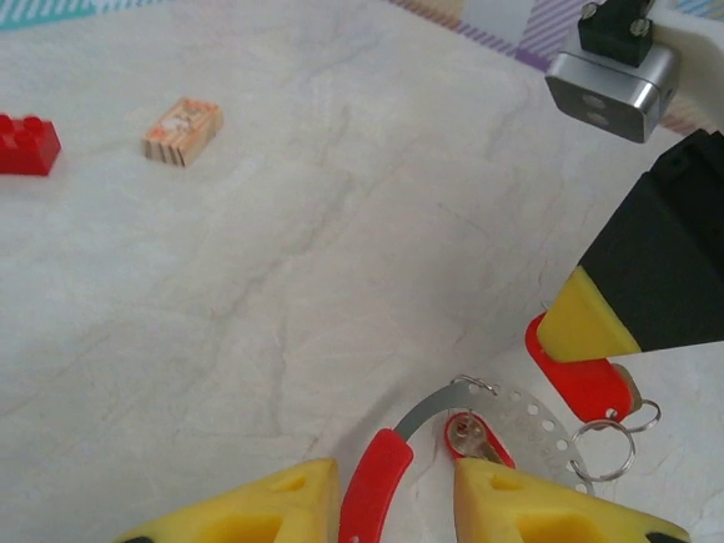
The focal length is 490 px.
required jaw opening for the small wooden block @ 176,140 = 3.4 cm.
true distance the red block @ 29,140 to the small wooden block @ 176,140 = 7.9 cm.
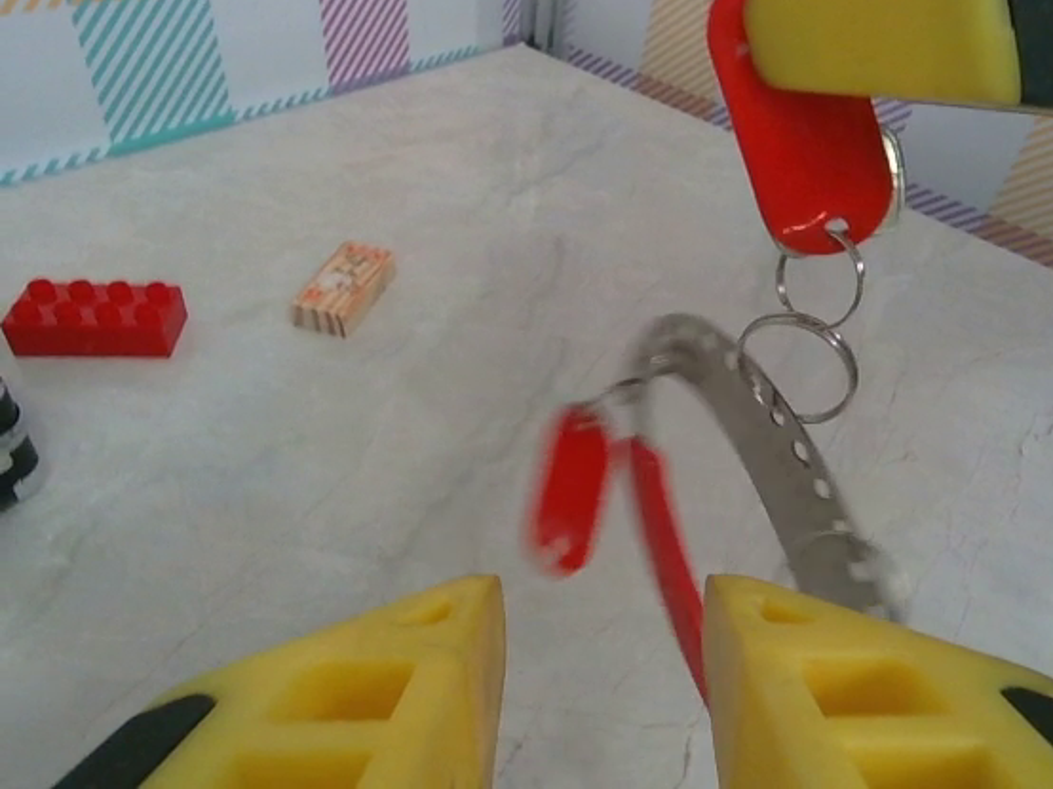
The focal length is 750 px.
true distance the red-headed key @ 584,480 to the small wooden block @ 331,305 = 21.7 cm.
